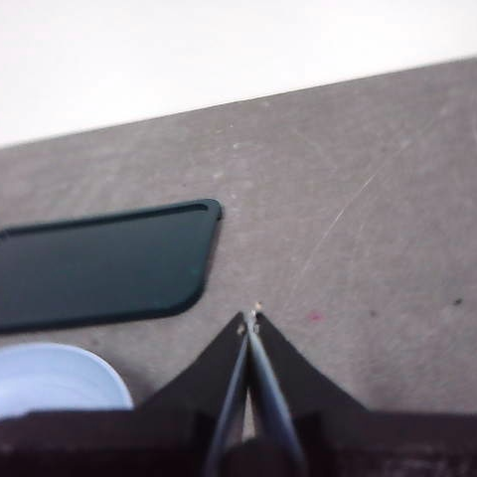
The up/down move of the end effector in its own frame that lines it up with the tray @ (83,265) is 99 mm down.
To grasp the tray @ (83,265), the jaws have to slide left.
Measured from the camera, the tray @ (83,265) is 406 mm away.
